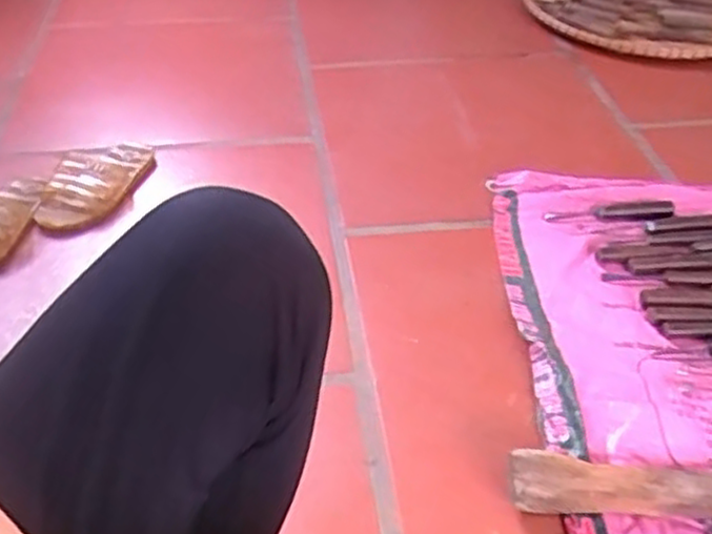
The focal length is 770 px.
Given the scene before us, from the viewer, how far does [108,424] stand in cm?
35.6

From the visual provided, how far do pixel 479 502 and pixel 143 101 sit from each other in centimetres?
106.0

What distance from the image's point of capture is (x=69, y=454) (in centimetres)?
36.0

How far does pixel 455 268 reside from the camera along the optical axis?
0.97 meters

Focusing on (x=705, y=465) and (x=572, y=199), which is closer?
(x=705, y=465)

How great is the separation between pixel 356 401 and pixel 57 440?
47.0 cm

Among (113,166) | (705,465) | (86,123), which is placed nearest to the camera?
(705,465)

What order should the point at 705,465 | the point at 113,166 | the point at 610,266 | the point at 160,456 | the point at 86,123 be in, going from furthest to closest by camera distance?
the point at 86,123 > the point at 113,166 > the point at 610,266 > the point at 705,465 > the point at 160,456

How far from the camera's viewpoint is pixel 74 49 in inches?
63.42

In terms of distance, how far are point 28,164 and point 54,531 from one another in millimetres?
820

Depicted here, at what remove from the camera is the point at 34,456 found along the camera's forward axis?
365mm

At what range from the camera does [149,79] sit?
1.53 m

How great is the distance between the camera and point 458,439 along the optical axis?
78.1cm

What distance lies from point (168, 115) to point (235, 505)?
1121 millimetres

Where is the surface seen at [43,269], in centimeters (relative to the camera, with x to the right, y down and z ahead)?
(-38.9, 0.3, 96.0)

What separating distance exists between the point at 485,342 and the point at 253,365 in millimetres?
553

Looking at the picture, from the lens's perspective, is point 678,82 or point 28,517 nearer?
point 28,517

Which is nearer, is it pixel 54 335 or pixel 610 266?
pixel 54 335

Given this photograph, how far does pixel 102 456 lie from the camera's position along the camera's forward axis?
1.169 feet

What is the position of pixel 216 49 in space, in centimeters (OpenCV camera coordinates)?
(-26.5, -41.1, 146.1)

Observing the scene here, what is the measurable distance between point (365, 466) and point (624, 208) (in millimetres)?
528

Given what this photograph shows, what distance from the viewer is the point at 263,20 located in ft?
4.78

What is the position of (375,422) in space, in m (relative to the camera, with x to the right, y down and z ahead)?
(0.020, 0.159, 0.793)
